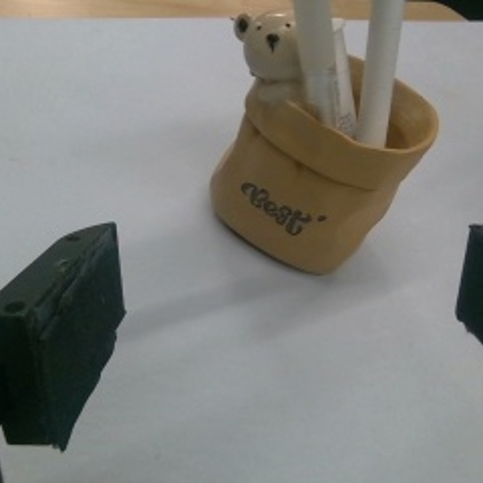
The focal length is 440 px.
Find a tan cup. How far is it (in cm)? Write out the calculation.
Position in the image: (302, 186)
Opposite edges: (246, 108), (389, 205)
Apparent size = √((389 - 246)² + (205 - 108)²) = 173 px
Physical size ≈ 7.2 cm
Depth = focal length · physical size / apparent size = 440 · 7.2 / 173 = 18.3 cm
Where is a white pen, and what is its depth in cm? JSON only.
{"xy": [379, 87], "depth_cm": 17.8}
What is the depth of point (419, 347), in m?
0.20
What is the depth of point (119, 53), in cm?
30.9
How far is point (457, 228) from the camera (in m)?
0.26
